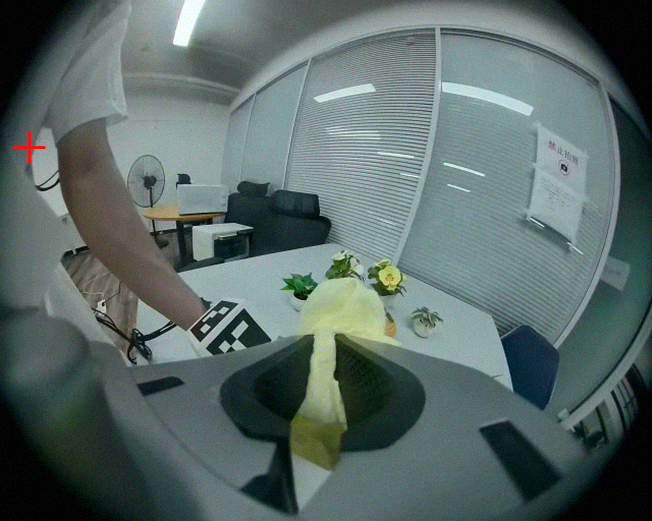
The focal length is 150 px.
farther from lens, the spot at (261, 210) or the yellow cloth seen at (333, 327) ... The spot at (261, 210)
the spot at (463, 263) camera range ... 23.3 inches
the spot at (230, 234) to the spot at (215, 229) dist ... 5.3 inches
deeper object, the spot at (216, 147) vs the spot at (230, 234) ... The spot at (216, 147)
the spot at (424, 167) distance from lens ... 24.0 inches
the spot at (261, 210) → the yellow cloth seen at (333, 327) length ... 45.2 inches
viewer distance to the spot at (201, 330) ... 4.6 inches
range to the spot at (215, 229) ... 37.0 inches
